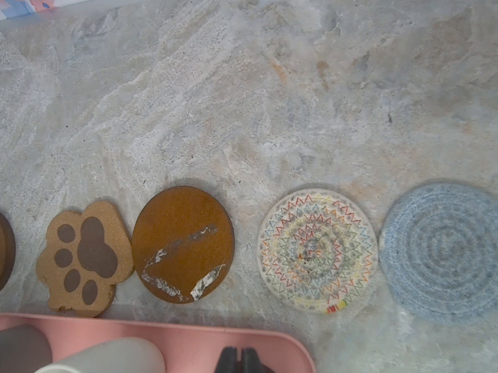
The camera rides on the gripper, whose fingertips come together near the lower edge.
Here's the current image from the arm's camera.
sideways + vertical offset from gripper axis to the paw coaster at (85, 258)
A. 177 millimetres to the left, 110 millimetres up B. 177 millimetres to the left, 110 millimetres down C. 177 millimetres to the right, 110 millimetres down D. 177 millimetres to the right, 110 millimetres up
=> B.
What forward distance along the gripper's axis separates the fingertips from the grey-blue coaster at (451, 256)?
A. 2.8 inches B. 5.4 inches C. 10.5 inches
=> B.
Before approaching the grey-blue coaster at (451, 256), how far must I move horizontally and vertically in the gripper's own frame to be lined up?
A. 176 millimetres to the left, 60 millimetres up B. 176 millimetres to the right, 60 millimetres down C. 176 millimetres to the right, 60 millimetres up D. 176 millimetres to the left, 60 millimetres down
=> B.
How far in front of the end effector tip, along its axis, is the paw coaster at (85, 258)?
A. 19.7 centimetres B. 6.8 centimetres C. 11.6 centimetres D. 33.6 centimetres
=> A.
